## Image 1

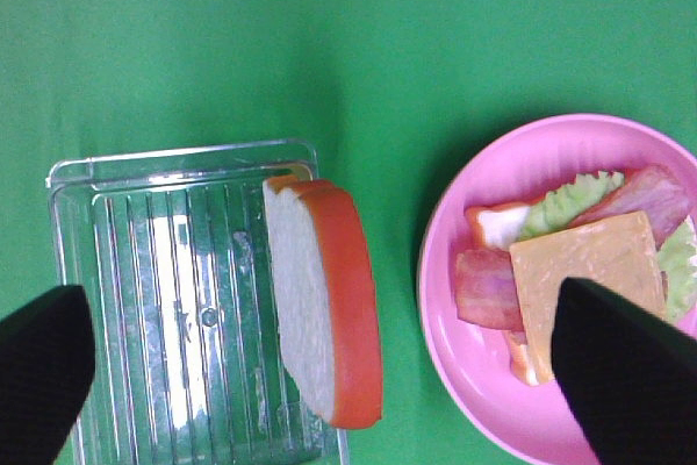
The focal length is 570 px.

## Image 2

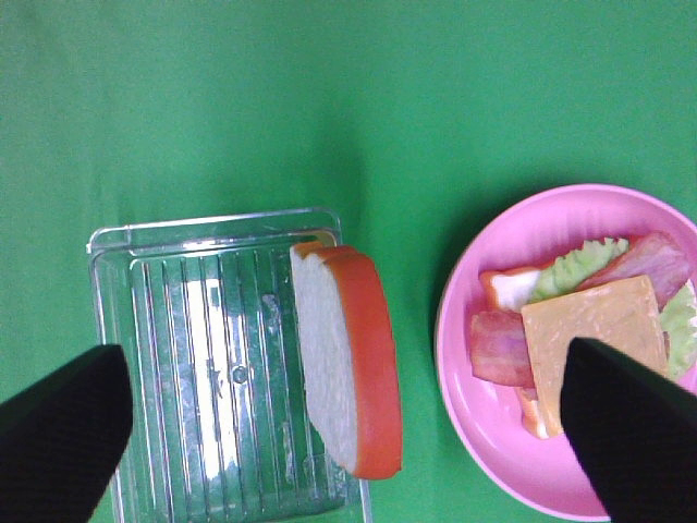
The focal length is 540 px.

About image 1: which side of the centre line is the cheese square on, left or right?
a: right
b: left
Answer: a
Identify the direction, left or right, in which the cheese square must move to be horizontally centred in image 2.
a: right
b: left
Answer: b
